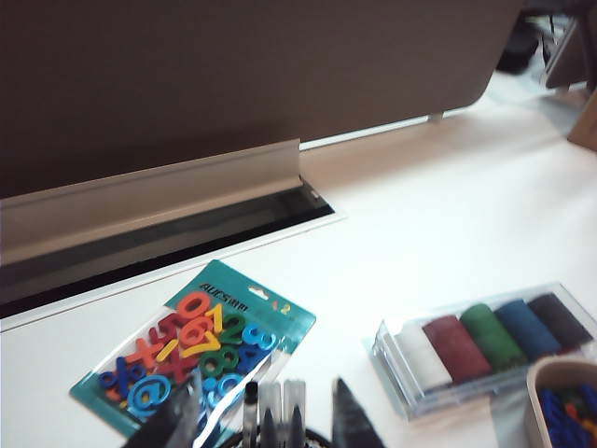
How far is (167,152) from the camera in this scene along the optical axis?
1.655 ft

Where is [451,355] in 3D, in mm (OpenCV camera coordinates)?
(124, 111, 364)

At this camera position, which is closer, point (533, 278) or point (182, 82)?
point (182, 82)

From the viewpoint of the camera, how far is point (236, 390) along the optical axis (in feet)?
1.133

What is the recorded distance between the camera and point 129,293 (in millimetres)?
412

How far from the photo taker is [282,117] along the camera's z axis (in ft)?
1.840

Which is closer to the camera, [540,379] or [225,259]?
[540,379]

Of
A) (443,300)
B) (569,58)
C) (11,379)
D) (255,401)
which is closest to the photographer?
(255,401)

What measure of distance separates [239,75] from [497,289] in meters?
0.380

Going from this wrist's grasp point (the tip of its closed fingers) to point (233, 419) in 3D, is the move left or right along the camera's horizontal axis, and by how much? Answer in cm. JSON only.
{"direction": "left", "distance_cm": 4.8}

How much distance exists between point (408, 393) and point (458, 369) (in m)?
0.047

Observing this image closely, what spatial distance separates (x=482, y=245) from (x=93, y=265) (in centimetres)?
44.6

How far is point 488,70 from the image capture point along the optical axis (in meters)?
0.733

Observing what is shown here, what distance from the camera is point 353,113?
628 mm

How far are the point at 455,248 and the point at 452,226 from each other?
42 mm

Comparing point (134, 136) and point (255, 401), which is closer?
point (255, 401)

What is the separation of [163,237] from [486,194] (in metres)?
0.446

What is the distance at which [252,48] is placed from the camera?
1.551ft

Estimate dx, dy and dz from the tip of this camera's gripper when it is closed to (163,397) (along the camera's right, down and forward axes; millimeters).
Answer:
(-102, 96, 236)

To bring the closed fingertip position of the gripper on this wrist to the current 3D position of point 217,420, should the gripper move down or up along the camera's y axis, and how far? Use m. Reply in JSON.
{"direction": "down", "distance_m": 0.113}

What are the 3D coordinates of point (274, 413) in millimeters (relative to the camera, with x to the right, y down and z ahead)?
(-17, 101, 228)

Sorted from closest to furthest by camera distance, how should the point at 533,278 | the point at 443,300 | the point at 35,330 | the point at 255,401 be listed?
the point at 255,401 < the point at 35,330 < the point at 443,300 < the point at 533,278

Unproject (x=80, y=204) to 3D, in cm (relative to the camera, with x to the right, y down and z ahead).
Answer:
(-23.8, -2.1, 44.8)

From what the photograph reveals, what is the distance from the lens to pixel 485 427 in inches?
14.06

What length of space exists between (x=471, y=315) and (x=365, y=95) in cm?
35.6

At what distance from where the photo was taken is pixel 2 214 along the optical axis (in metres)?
0.412

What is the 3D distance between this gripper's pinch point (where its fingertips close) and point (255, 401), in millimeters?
145
